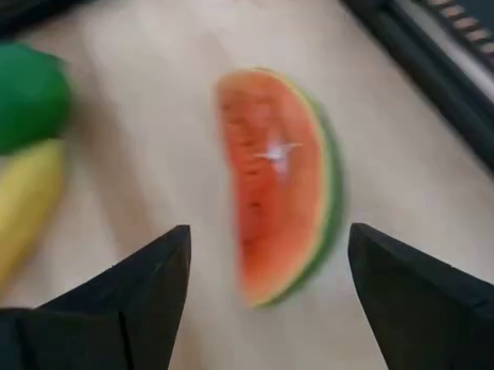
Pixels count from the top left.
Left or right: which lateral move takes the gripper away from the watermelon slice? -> left
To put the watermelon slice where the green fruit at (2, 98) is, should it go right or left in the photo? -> left
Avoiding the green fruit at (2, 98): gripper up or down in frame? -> down
